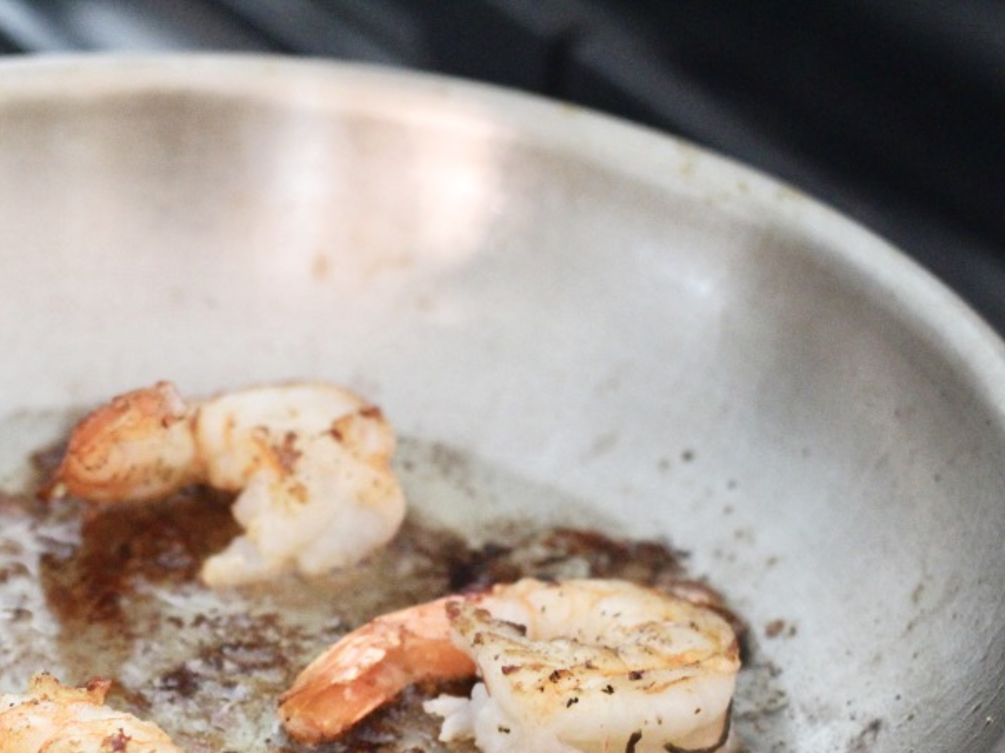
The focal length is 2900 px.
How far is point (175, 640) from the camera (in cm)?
43.9
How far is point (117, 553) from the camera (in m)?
0.456
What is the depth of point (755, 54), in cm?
51.2
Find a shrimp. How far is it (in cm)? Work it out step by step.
Pixel: (550, 683)
Opposite edges: (309, 665), (732, 698)
Apparent span = √((732 − 309)² + (698 − 665)²) = 424 px
Actual span ≈ 6.0 cm
Distance = focal length × actual span ÷ apparent span = 2900 × 6.0 ÷ 424 = 41.0 cm
